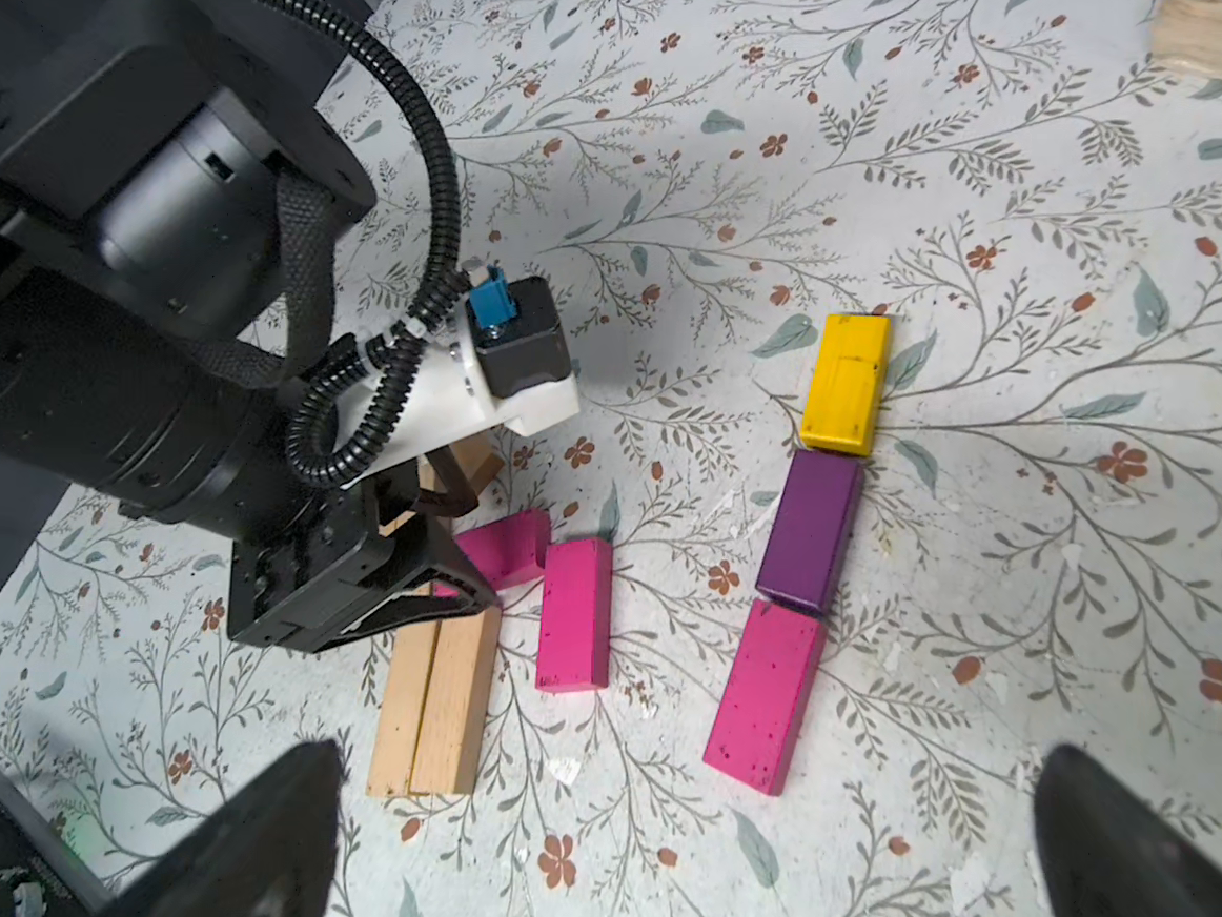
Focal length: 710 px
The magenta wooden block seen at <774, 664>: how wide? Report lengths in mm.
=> 30 millimeters
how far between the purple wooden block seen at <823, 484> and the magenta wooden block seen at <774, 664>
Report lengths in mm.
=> 70 millimeters
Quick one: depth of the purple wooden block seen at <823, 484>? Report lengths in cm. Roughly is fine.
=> 30 centimeters
